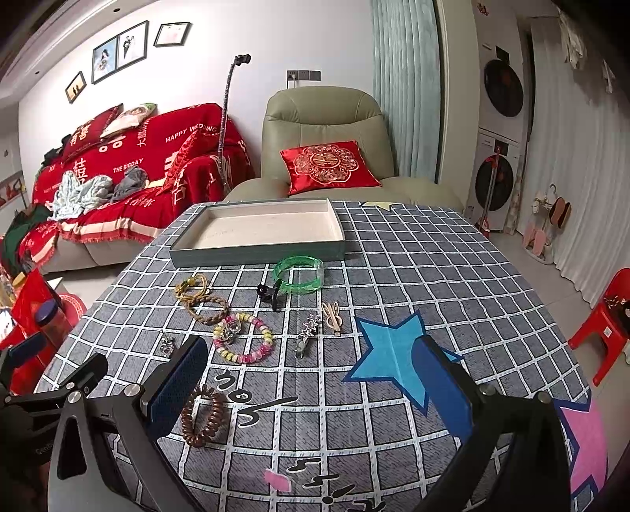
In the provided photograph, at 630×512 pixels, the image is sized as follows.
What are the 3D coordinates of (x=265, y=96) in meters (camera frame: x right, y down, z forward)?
(-0.320, -1.300, 1.471)

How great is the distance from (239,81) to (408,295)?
6.330 feet

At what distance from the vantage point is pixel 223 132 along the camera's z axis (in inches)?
33.87

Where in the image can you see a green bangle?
(299, 274)

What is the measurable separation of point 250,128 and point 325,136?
0.715m

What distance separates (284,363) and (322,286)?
0.130 metres

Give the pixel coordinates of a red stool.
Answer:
(606,319)

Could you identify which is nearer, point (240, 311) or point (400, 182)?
point (240, 311)

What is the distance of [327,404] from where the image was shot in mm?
191

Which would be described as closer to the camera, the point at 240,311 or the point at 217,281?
the point at 240,311

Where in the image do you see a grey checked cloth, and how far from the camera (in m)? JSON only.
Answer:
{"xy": [394, 276], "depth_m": 0.344}

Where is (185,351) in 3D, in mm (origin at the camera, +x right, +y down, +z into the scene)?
(-50, 33, 86)

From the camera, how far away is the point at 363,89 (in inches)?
58.53

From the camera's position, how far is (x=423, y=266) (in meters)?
0.362

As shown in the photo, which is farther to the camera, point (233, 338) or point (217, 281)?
point (217, 281)

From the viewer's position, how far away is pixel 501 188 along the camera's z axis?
1424mm

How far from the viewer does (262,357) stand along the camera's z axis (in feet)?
0.771

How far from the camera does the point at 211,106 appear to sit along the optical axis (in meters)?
1.329

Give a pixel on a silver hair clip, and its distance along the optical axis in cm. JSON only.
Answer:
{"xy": [305, 335], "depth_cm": 25.7}

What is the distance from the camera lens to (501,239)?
165.9 centimetres

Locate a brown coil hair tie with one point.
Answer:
(203,416)

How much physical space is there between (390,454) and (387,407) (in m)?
0.047

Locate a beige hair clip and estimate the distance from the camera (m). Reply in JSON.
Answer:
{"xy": [333, 315], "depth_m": 0.280}
